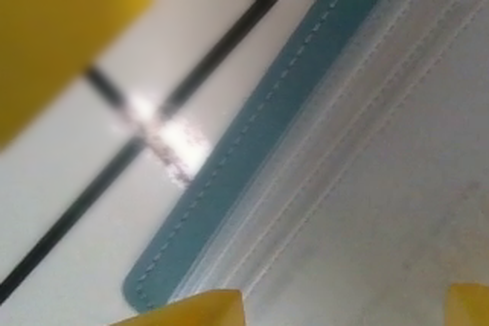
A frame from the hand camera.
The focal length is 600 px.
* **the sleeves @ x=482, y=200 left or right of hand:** right
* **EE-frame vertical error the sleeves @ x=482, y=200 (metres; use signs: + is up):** 0.003
